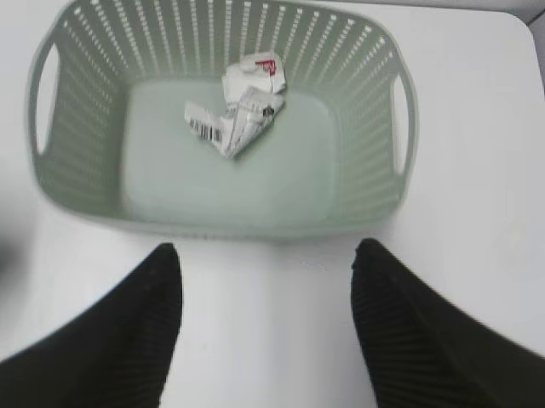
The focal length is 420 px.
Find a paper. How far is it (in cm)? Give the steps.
Position in the image: (239, 115)
Edge pixels: (201, 138), (283, 67)
Apparent size = √((283 − 201)² + (138 − 67)²) = 108 px
Physical size ≈ 7.8 cm
Depth = focal length × physical size ÷ apparent size = 420 × 7.8 ÷ 108 = 30.3 cm
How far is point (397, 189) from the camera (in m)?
0.24
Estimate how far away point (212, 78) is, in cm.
31.4
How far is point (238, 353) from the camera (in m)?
0.28
